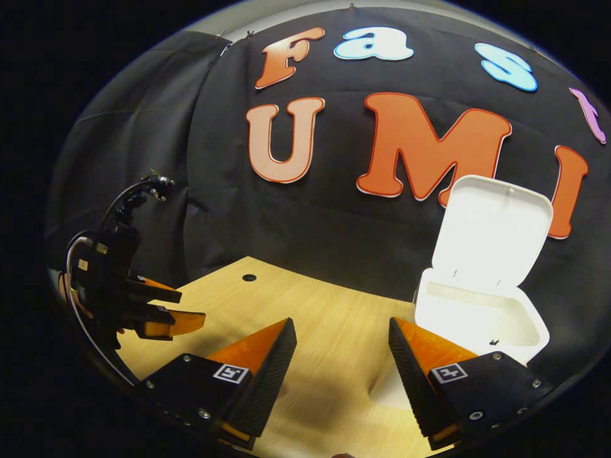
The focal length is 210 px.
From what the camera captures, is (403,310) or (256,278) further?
(256,278)

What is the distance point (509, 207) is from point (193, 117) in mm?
887

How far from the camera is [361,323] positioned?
18.94 inches

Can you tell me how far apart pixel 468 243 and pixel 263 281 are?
0.620 metres

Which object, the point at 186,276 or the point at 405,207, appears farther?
the point at 186,276

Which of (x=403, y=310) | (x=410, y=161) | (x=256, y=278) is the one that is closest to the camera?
(x=410, y=161)

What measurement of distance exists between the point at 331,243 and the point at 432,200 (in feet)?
1.078

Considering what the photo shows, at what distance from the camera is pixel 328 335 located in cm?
43.8

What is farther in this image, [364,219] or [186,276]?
[186,276]

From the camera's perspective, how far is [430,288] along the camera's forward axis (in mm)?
286

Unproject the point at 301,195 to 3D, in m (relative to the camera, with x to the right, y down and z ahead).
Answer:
(-0.014, -0.115, 0.616)

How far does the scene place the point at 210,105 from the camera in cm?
54.1

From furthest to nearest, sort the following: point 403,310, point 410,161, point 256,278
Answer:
point 256,278 > point 403,310 > point 410,161

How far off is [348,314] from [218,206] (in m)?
0.621

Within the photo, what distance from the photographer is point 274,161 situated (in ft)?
2.026

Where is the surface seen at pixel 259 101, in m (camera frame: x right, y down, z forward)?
(-0.182, -0.494, 0.565)

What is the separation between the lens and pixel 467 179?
0.215 metres

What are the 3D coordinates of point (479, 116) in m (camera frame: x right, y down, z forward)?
(0.386, -0.313, 0.273)

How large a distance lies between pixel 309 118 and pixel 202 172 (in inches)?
16.62

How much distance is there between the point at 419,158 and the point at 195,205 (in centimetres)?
75.7

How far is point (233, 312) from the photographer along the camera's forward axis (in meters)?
0.504

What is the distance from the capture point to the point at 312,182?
1.894 feet

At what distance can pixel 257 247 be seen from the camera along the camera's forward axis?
817 millimetres
